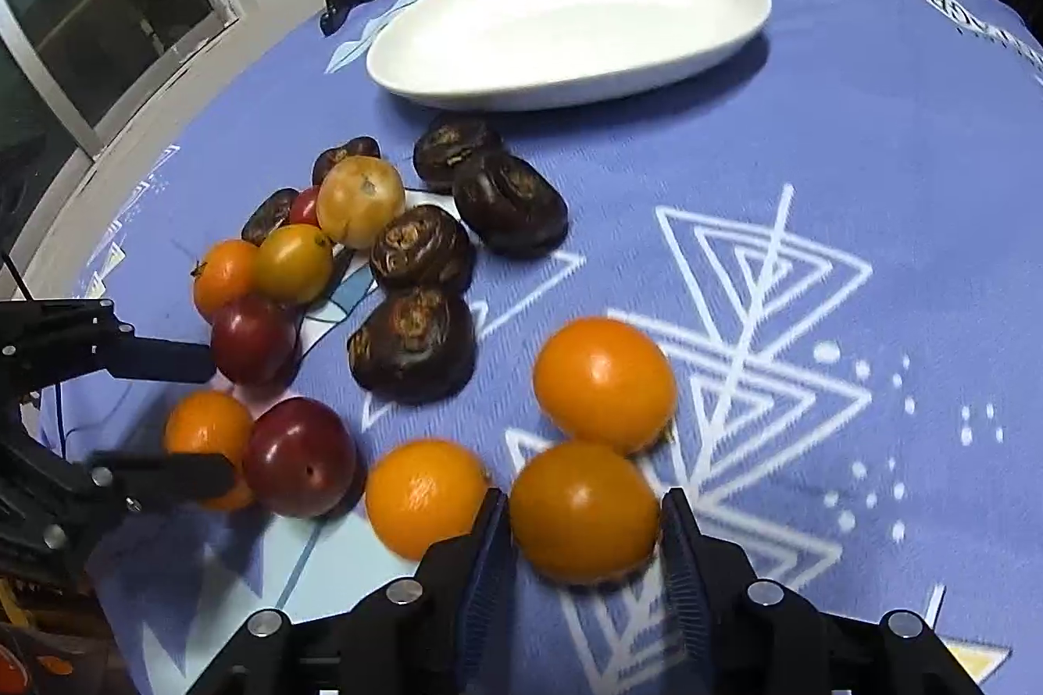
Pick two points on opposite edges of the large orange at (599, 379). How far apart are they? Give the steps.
Real size ≈ 3.9 cm
Edges: (537, 360), (675, 404)
Size in pixels = √((675 − 537)² + (404 − 360)²) = 145 px
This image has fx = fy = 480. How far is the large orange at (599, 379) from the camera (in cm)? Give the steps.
Depth = focal length × real size ÷ size in pixels = 480 × 3.9 ÷ 145 = 12.9 cm
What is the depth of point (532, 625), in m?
0.122
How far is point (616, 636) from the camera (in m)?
0.118
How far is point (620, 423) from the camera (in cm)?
12.3
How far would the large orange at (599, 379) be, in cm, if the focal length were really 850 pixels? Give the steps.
Depth = focal length × real size ÷ size in pixels = 850 × 3.9 ÷ 145 = 22.9 cm
